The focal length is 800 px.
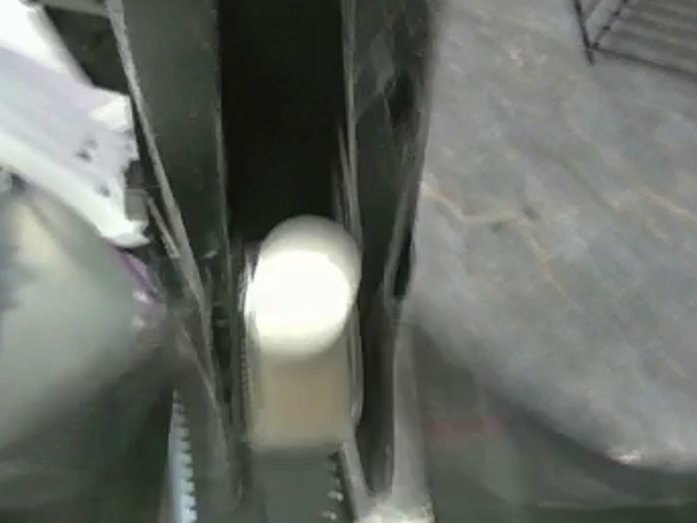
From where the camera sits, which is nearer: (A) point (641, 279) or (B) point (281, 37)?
(B) point (281, 37)

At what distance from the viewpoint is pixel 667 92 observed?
0.604m

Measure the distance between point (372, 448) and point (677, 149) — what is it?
0.495 m

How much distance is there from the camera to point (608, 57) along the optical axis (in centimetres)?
63.9

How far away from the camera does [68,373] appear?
716mm

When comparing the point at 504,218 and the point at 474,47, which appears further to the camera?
the point at 474,47

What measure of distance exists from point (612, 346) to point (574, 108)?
0.656ft

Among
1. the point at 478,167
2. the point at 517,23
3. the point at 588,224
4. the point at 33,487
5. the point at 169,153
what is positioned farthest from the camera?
the point at 517,23

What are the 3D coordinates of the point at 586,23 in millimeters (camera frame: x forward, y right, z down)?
(663, 199, -200)

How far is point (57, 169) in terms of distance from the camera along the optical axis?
500 millimetres

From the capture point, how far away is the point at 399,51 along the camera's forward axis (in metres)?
0.162

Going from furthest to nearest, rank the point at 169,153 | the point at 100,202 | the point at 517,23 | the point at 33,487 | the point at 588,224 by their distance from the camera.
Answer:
the point at 517,23
the point at 588,224
the point at 100,202
the point at 169,153
the point at 33,487

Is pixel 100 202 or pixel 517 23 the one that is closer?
pixel 100 202

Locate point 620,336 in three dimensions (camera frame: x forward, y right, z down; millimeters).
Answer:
(537, 179, 49)

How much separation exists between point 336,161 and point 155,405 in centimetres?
11.4

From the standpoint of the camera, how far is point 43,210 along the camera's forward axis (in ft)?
2.742

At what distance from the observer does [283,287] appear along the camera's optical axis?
12.5 cm

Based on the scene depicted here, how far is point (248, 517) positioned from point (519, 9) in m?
0.480

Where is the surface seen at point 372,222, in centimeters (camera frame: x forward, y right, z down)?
(16.4, 0.5, -0.8)

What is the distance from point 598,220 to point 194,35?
47.5cm

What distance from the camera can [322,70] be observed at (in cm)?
18.3

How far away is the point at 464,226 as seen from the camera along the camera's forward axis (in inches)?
24.47

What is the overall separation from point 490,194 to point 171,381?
0.542 meters
